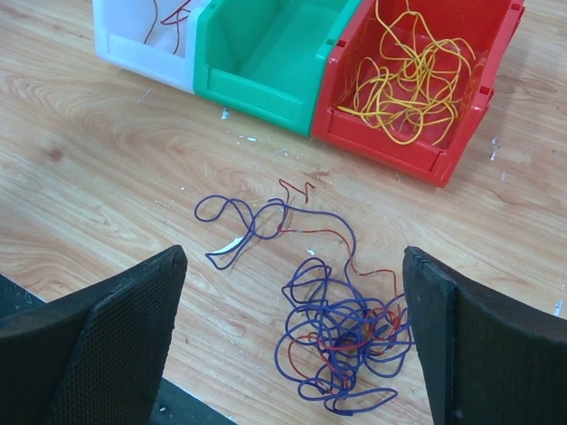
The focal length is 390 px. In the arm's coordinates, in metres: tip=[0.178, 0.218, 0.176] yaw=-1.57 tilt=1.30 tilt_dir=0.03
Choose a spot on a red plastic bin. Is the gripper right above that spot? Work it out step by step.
Red plastic bin: at (475, 15)
Where the gripper would land: (322, 320)
Gap right in the picture ≈ 0.144 m
Gap up in the picture ≈ 0.259 m
Picture right, in the arm's axes = (cos(yaw), sin(yaw)) = (cos(-1.57), sin(-1.57)) = (0.001, -1.000)
Picture up, in the arm's axes = (-sin(yaw), cos(yaw)) = (1.000, 0.001)
Move = gap right × picture right + gap up × picture up = 0.144 × (0.001, -1.000) + 0.259 × (1.000, 0.001) = (0.259, -0.144) m
Goal = tip + move = (0.178, 0.218) + (0.259, -0.144) = (0.437, 0.074) m
Distance to move = √(0.259² + (-0.144)²) = 0.296 m
Lined up (within 0.02 m)? 0.296 ≥ 0.02, so no
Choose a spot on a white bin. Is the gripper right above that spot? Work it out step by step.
White bin: at (126, 13)
Where the gripper would land: (322, 320)
Gap right in the picture ≈ -0.194 m
Gap up in the picture ≈ 0.295 m
Picture right, in the arm's axes = (cos(yaw), sin(yaw)) = (cos(-1.57), sin(-1.57)) = (0.001, -1.000)
Picture up, in the arm's axes = (-sin(yaw), cos(yaw)) = (1.000, 0.001)
Move = gap right × picture right + gap up × picture up = -0.194 × (0.001, -1.000) + 0.295 × (1.000, 0.001) = (0.295, 0.194) m
Goal = tip + move = (0.178, 0.218) + (0.295, 0.194) = (0.473, 0.412) m
Distance to move = √(0.295² + 0.194²) = 0.353 m
Lined up (within 0.02 m)? 0.353 ≥ 0.02, so no
